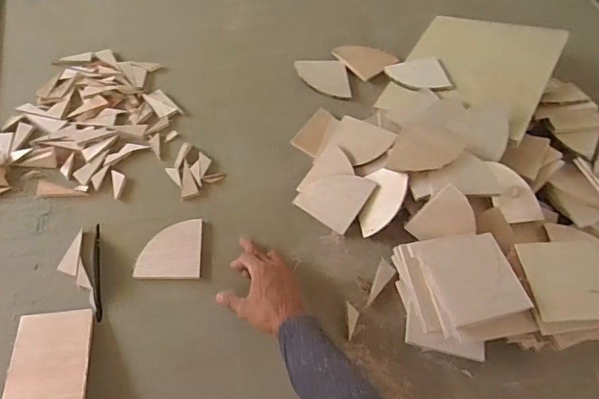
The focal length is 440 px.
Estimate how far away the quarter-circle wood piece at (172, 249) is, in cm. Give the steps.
Opposite edges: (135, 261), (201, 261)
Real span ≈ 10.3 cm
Apparent span = 201 − 135 = 66 px
Distance from the camera = focal length × real span ÷ apparent span = 440 × 10.3 ÷ 66 = 68.7 cm
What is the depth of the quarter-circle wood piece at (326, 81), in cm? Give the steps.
Opposite edges: (297, 74), (348, 74)
Real span ≈ 10.2 cm
Apparent span = 348 − 297 = 51 px
Distance from the camera = focal length × real span ÷ apparent span = 440 × 10.2 ÷ 51 = 88.0 cm
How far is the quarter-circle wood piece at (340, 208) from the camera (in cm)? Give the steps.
Opposite edges: (367, 178), (332, 230)
Real span ≈ 10.3 cm
Apparent span = √((367 − 332)² + (230 − 178)²) = 63 px
Distance from the camera = focal length × real span ÷ apparent span = 440 × 10.3 ÷ 63 = 71.9 cm
